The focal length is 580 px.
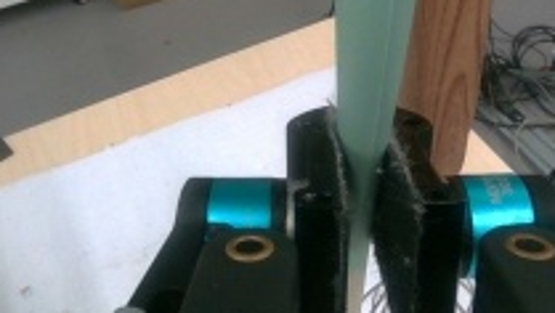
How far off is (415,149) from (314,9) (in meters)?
1.76

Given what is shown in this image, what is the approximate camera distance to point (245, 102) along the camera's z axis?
0.61 meters

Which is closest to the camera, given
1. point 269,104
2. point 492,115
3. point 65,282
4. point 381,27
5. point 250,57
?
point 381,27

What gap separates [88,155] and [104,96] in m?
1.06

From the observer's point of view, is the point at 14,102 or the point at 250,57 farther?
the point at 14,102

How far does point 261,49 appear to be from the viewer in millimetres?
693

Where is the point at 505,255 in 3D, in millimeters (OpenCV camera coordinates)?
(27, 12, 67)

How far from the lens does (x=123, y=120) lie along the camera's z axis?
0.64 m

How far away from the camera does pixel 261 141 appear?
0.57 m

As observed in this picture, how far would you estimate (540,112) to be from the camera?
4.576ft

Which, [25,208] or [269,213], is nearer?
[269,213]

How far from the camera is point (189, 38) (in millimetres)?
1758

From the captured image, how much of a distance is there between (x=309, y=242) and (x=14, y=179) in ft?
1.93

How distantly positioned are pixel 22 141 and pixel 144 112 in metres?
0.14

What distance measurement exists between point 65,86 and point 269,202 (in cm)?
171.2

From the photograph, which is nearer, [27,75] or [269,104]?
[269,104]

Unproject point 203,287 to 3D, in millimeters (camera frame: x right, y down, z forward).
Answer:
(-8, 14, 63)

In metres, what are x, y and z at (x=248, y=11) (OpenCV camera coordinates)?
(-0.091, -0.460, 1.818)

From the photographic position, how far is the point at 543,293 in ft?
0.20

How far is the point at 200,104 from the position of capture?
0.64 metres

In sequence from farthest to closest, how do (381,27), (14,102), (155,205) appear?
(14,102)
(155,205)
(381,27)

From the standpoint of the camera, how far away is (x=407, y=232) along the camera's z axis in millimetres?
81

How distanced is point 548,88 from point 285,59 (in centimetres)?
103.0
